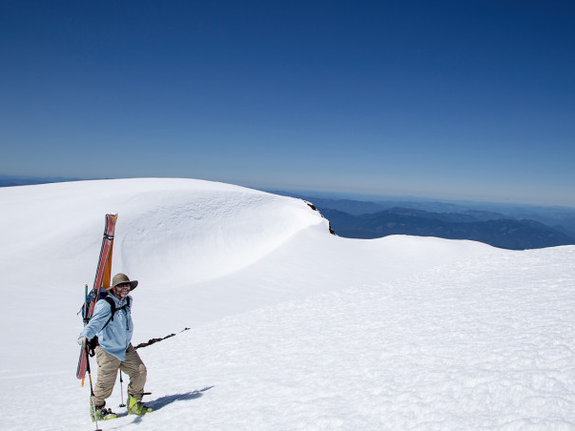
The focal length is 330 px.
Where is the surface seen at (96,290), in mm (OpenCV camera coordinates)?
(-4292, 1677, 7355)

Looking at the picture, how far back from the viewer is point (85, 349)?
6.80 m

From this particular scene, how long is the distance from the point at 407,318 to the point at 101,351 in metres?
8.15

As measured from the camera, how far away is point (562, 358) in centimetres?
609

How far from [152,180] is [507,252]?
4047cm

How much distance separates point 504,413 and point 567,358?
223cm

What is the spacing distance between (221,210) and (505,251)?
1076 inches

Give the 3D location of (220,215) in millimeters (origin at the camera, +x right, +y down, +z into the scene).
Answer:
(-7481, -69, 36500)

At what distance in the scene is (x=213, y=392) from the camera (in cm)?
733

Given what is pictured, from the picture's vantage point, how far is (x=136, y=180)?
43805 mm

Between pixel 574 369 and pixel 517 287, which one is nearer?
pixel 574 369

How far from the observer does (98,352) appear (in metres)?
6.51

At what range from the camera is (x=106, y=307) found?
6.27 m

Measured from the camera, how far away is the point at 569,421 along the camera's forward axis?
14.8ft

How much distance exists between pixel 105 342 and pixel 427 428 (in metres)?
5.84

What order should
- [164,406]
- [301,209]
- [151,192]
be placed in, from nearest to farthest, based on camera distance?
[164,406] < [151,192] < [301,209]

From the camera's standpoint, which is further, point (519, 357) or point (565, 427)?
point (519, 357)

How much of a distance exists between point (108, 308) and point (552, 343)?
8853 millimetres

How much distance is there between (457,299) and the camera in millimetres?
10885

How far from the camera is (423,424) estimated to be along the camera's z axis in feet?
16.3

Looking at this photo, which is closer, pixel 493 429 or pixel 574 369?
pixel 493 429

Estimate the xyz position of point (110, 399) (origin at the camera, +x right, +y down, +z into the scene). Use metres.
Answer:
(-4.31, 4.45, 7.95)

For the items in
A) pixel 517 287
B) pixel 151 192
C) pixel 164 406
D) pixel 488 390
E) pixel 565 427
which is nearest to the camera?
pixel 565 427
